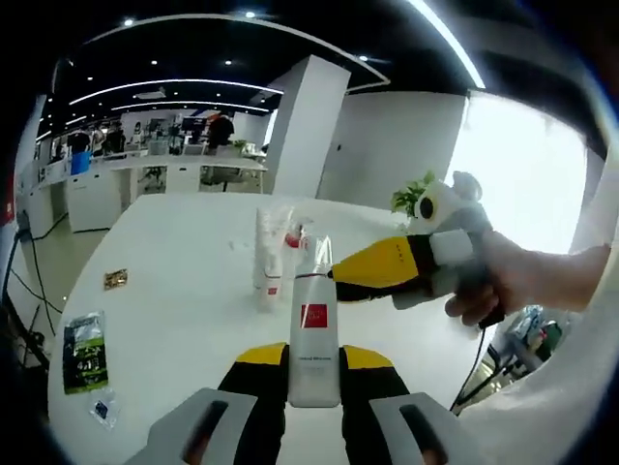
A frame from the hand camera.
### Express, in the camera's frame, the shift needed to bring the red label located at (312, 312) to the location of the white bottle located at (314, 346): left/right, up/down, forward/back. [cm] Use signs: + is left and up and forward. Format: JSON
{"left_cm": -0.1, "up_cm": -1.4, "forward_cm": -1.3}

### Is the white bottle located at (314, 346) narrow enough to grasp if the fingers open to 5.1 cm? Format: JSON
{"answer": true}

